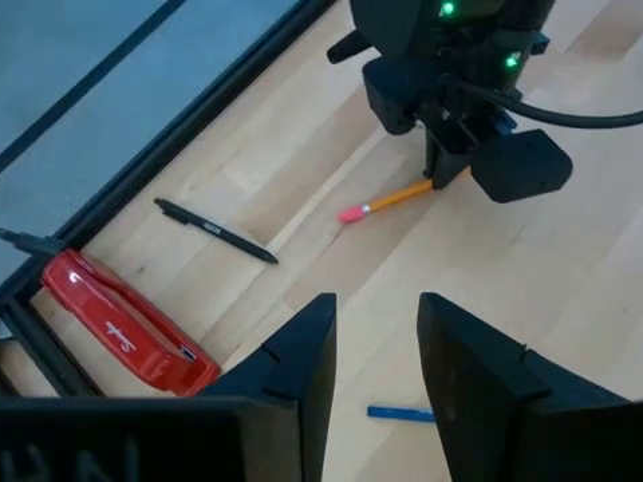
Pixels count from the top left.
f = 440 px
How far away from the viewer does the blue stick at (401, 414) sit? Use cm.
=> Roughly 33.8 cm.
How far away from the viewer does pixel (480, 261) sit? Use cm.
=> Roughly 37.2 cm.
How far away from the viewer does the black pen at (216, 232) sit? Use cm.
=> Roughly 41.9 cm.
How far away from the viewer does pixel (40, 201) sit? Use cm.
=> Roughly 160.5 cm.
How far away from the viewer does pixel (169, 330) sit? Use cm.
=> Roughly 38.6 cm.
